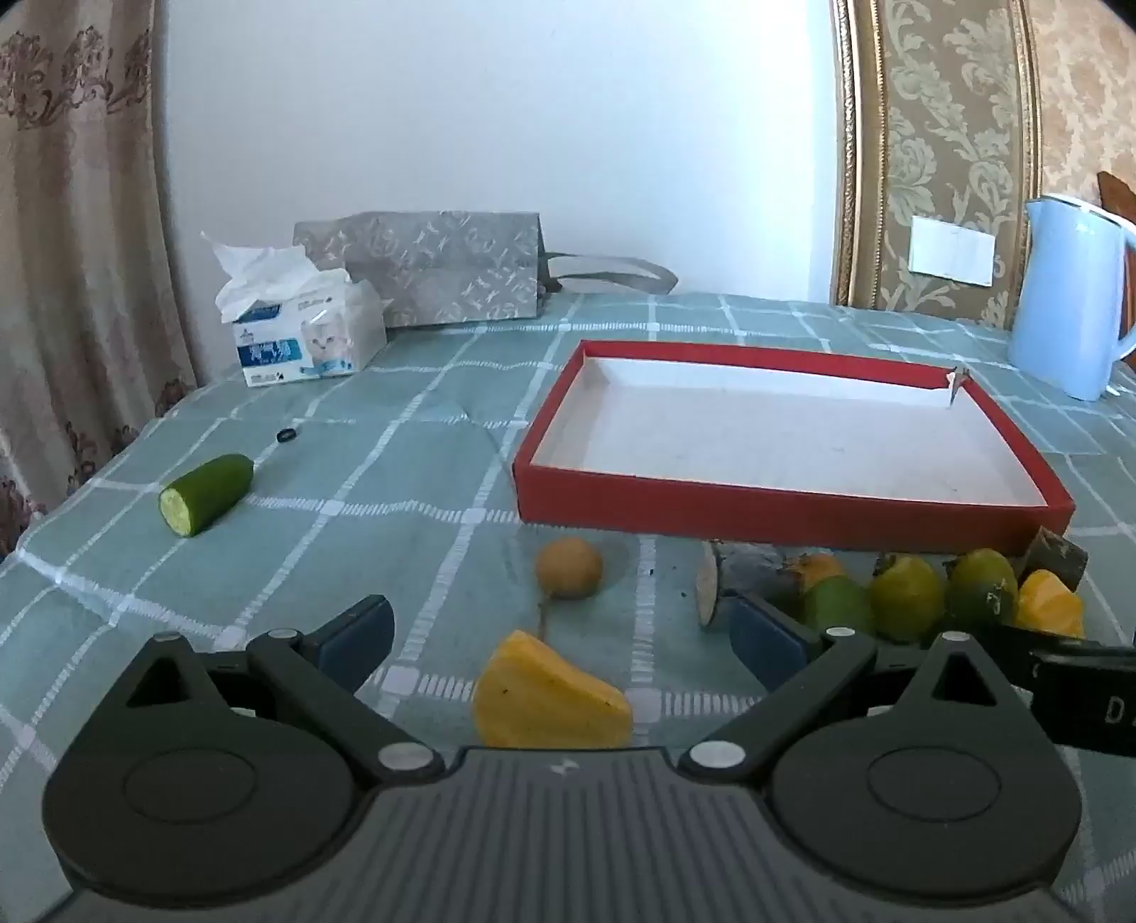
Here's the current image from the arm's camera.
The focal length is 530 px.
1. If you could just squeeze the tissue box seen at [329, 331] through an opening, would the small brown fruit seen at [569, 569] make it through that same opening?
Yes.
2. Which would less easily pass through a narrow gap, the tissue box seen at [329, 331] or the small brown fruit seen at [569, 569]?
The tissue box.
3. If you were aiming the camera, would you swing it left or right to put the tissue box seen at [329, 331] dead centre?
Left.
